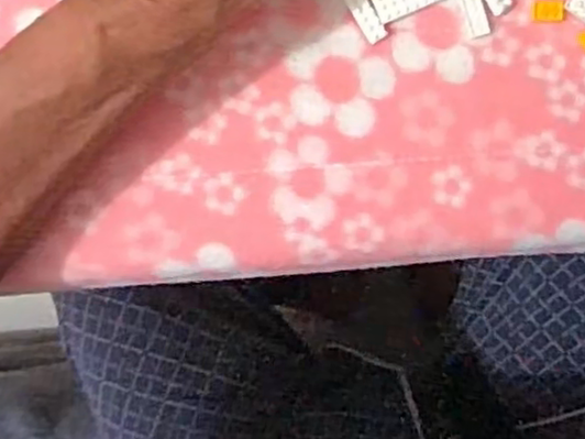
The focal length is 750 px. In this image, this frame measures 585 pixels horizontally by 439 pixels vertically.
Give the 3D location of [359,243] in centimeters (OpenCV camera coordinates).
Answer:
(2.7, 1.0, 30.3)

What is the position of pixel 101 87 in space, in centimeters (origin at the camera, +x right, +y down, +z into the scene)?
(-6.0, -4.2, 24.0)

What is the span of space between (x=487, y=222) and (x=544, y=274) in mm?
260

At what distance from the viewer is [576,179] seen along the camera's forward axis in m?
0.295

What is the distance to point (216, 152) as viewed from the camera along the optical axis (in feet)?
0.986

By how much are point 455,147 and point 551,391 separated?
302mm

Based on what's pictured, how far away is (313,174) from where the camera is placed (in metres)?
0.299

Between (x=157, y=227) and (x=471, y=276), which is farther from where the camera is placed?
(x=471, y=276)

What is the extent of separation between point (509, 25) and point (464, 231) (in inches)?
3.36

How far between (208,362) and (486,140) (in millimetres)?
317

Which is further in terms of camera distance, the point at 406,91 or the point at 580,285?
the point at 580,285

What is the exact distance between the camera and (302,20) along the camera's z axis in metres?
0.294

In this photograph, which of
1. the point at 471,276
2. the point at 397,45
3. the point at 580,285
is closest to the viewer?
the point at 397,45

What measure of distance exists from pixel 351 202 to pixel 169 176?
73 mm

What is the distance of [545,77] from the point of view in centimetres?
29.1

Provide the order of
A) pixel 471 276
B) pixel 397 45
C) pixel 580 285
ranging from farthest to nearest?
pixel 471 276 > pixel 580 285 > pixel 397 45

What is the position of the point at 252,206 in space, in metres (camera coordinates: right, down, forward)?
(-0.016, -0.006, 0.302)

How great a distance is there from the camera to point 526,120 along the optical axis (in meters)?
0.293

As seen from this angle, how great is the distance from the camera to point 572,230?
0.300 meters

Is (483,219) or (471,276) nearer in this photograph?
(483,219)

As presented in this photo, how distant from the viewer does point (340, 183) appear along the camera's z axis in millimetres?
299

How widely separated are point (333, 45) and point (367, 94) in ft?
0.078

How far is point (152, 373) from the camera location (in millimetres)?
545
